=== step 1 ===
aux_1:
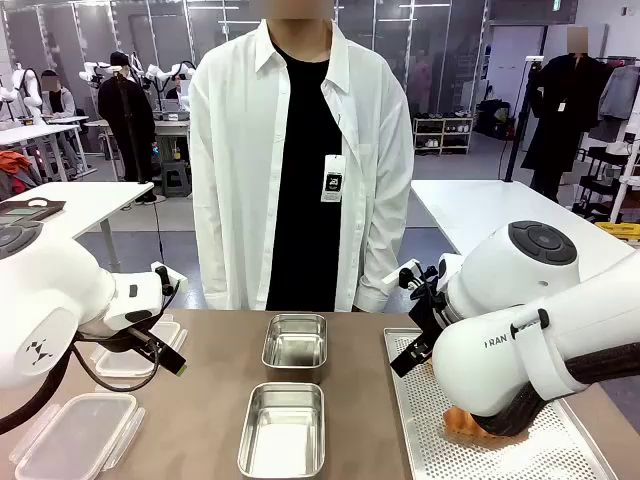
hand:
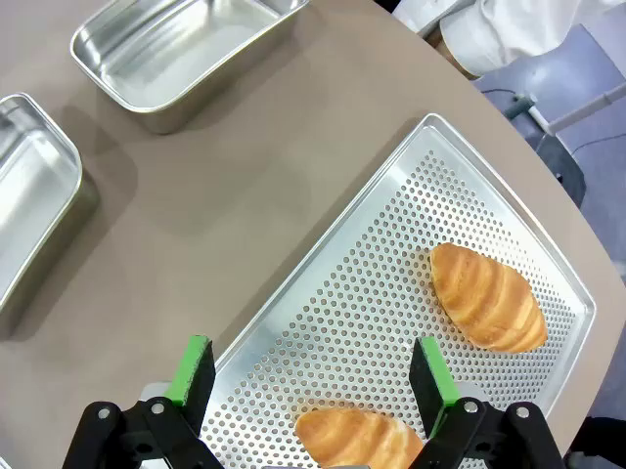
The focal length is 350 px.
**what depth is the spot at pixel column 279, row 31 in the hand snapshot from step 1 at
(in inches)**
About 10.1in.

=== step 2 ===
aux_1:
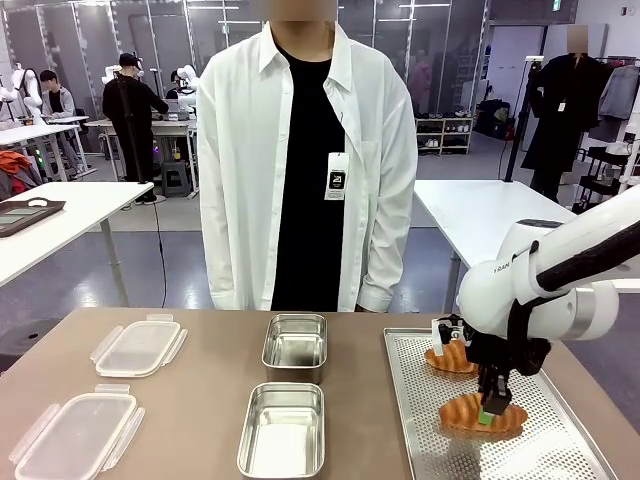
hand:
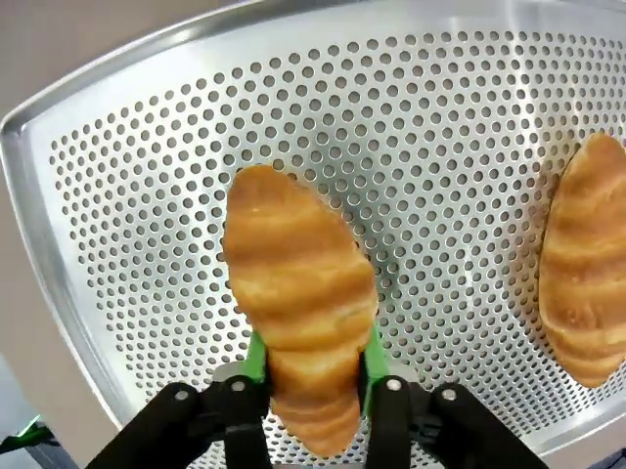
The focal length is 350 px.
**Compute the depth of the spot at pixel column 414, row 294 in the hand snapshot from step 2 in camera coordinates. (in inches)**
About 6.4in.

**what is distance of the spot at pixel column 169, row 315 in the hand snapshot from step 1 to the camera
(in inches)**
About 9.6in.

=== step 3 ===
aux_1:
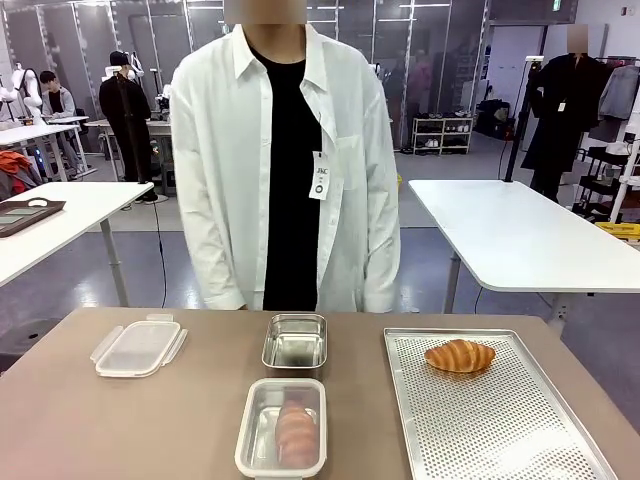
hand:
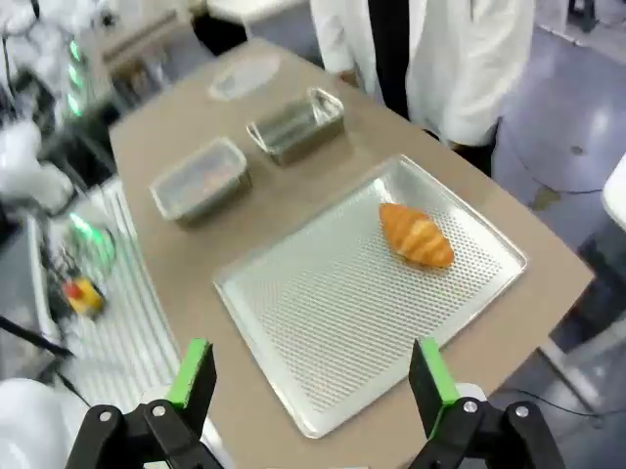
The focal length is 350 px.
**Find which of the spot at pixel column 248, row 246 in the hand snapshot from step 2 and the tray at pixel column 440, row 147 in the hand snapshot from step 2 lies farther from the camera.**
The tray at pixel column 440, row 147 in the hand snapshot from step 2.

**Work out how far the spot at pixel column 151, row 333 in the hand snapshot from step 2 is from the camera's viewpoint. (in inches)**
About 6.9in.

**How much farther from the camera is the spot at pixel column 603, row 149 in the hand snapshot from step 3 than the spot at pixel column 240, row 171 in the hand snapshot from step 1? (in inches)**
48.6in.

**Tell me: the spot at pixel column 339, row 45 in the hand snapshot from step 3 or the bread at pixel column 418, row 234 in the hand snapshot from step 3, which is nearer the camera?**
The bread at pixel column 418, row 234 in the hand snapshot from step 3.

